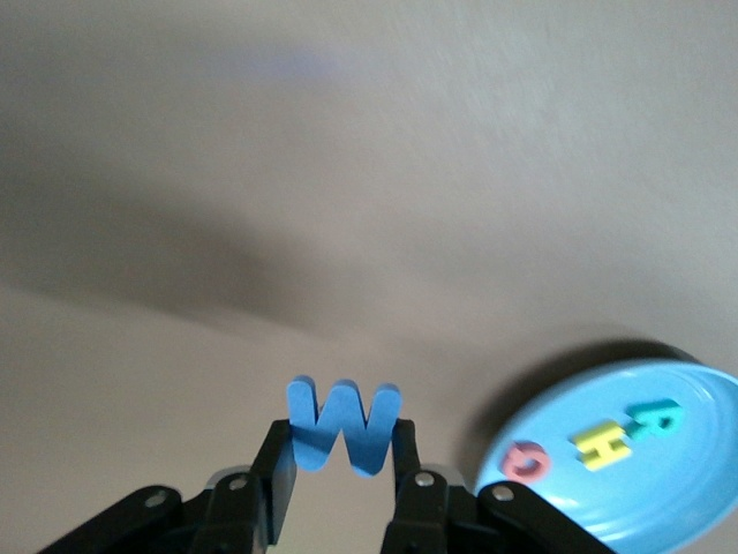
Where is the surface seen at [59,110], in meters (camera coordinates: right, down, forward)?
(-0.133, -0.072, 0.189)

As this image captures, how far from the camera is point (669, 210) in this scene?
0.778 ft

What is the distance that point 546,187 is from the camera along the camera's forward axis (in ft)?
0.737

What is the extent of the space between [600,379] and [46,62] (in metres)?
0.309

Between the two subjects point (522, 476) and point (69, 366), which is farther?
point (522, 476)

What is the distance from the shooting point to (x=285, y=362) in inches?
10.04

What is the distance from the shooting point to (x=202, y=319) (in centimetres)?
23.8

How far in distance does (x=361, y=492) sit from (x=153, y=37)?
289 millimetres

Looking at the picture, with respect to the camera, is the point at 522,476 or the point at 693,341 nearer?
the point at 693,341

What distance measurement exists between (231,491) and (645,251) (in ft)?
0.792

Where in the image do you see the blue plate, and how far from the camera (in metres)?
[679, 486], 0.328 metres

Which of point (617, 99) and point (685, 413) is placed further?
point (685, 413)

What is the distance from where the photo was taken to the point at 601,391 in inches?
11.10

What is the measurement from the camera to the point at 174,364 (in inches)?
9.77

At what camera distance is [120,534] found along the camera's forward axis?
0.095 m

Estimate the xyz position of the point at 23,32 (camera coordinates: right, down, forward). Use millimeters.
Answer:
(-138, -97, 176)

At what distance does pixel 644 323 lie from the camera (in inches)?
10.56

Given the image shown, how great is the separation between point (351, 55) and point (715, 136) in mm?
185
